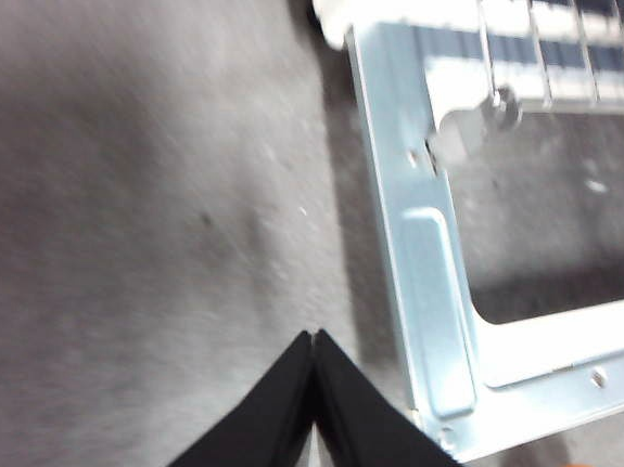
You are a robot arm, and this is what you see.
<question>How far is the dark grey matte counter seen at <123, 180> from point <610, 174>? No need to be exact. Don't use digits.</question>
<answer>Twenty-six centimetres.</answer>
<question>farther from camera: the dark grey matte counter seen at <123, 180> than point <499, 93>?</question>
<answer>Yes.</answer>
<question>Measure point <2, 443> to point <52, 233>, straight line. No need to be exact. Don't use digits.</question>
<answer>Seven centimetres.</answer>
